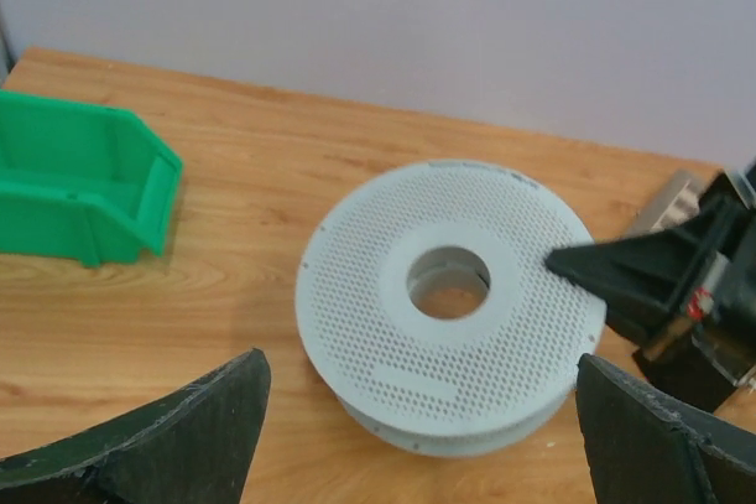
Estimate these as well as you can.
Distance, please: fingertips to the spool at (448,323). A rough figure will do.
18 cm.
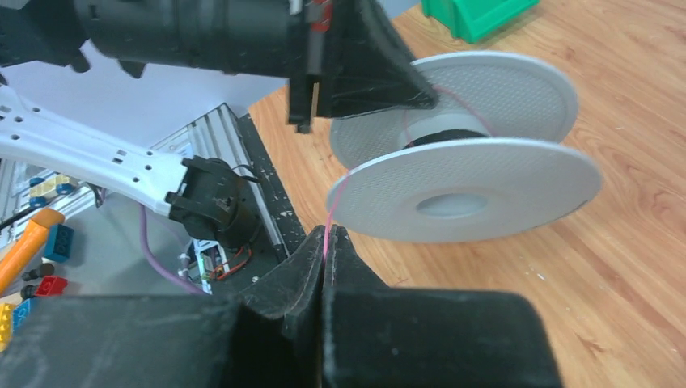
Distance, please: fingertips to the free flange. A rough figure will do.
12 cm.
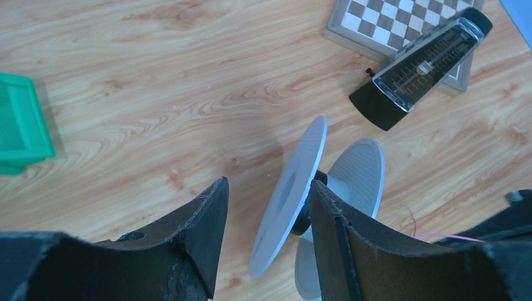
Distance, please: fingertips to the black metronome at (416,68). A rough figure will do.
32 cm.
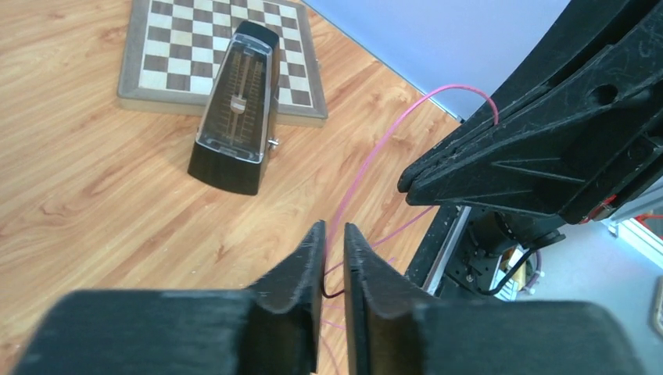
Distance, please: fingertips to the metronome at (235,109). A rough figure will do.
24 cm.
